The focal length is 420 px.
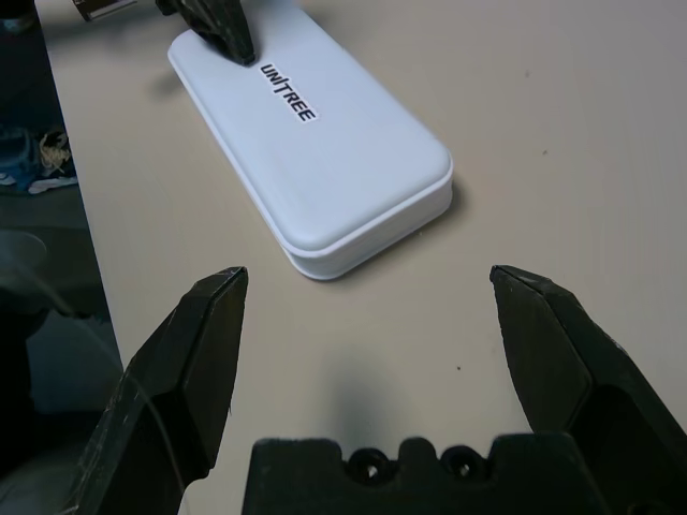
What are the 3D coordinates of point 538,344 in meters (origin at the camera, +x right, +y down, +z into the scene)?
(0.045, 0.020, 0.094)

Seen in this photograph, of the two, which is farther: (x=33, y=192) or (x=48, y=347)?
(x=33, y=192)

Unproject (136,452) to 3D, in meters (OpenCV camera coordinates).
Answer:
(-0.032, 0.032, 0.068)

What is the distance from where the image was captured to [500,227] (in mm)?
195

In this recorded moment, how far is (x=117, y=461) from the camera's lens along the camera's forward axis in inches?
2.50

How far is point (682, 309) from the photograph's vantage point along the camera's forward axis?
0.530ft

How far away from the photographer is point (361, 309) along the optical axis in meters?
0.182

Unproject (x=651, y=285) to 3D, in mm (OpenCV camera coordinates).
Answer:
(126, 12, 168)

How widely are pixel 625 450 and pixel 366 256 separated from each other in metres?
0.133

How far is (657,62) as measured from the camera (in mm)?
223

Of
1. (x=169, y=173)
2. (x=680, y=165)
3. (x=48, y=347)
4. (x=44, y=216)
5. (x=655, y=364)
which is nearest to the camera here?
(x=655, y=364)

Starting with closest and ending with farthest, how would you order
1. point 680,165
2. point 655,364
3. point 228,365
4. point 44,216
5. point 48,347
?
point 228,365 → point 655,364 → point 680,165 → point 48,347 → point 44,216

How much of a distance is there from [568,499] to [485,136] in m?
0.202

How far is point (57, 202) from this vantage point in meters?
1.216

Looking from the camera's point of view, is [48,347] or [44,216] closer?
[48,347]

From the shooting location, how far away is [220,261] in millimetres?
205

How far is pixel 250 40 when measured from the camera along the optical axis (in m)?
0.236

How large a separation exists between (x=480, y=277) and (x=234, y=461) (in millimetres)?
124

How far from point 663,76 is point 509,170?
98 mm

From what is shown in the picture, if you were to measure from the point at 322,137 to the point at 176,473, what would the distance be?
6.27 inches

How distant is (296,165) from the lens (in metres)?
0.197
